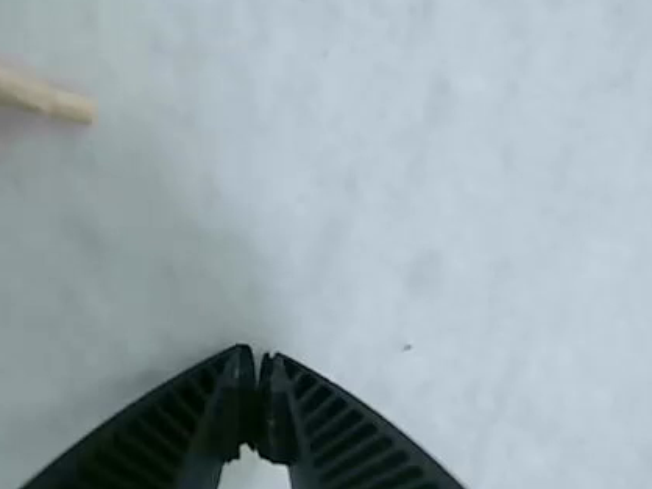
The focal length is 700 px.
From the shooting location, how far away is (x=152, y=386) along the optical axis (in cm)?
14.0

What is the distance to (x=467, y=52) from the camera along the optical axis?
0.144 metres

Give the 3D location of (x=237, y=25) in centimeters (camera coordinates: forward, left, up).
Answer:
(13.3, 1.7, 4.1)

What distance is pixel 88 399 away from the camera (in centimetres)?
13.8

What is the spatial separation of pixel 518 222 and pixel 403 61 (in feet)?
0.139

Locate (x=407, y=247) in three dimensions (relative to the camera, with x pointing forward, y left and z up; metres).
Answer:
(0.148, -0.017, -0.001)

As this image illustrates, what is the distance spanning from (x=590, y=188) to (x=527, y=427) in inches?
2.17

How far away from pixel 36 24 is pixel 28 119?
1.7cm

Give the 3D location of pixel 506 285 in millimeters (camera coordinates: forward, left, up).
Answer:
(155, -39, -9)

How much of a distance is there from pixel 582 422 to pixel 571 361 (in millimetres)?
15

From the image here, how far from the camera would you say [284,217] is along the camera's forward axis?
141mm

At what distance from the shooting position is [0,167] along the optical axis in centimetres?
12.8

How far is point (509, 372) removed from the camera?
159 mm

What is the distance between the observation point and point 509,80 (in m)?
0.147

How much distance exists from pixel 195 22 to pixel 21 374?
2.98 inches

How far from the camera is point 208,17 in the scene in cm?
13.2

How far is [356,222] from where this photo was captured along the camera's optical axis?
145 millimetres
